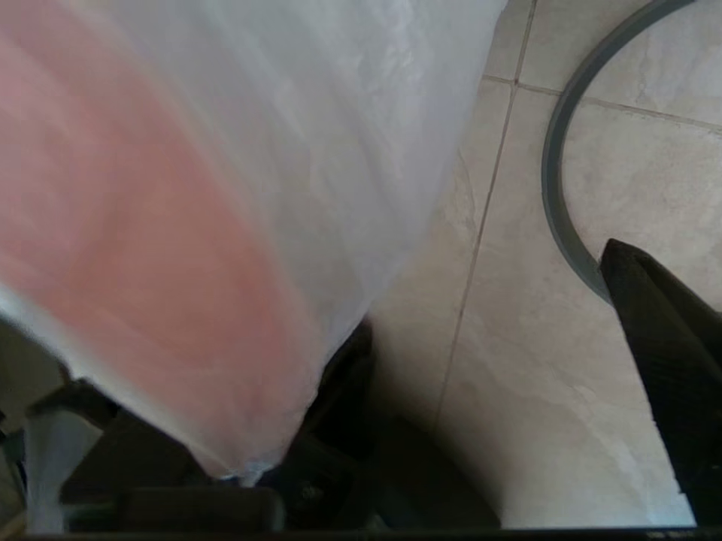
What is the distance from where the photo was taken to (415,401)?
545 millimetres

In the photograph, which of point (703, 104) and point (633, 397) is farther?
point (633, 397)

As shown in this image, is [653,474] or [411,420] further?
[411,420]

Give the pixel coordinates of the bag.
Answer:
[188, 187]

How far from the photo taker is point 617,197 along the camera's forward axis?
344mm

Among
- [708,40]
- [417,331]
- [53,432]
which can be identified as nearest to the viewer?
[708,40]

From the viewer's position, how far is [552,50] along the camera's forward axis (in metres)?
0.32

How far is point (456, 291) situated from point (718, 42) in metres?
0.27

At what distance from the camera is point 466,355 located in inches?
18.94

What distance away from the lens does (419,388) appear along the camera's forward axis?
1.751 feet

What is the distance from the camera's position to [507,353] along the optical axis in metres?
0.46

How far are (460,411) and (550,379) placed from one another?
0.12 meters

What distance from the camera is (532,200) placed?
0.38 metres

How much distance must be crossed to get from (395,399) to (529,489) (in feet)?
0.60

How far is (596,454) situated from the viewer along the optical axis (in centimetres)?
45.8

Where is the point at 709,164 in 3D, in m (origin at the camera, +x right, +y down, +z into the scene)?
(0.238, -0.072, 0.303)

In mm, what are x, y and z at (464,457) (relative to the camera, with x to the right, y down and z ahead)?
(121, 218, 548)

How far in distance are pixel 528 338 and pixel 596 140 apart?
19.1 centimetres
